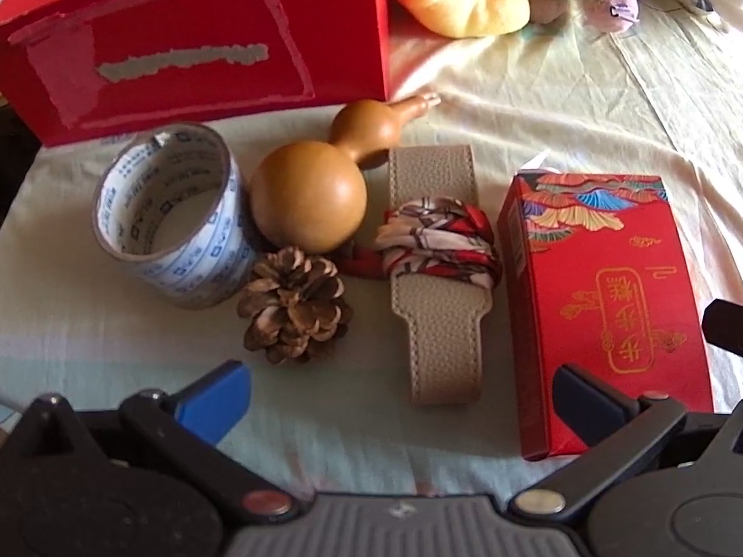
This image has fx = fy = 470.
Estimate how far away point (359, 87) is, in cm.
27.7
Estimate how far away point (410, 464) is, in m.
0.197
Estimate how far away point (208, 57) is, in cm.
24.3
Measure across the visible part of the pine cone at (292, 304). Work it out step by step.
Actual span: about 4.9 cm
Edge pixels: (239, 315), (344, 294)
Apparent span = sqrt((344 - 239)^2 + (315 - 294)^2) = 107 px
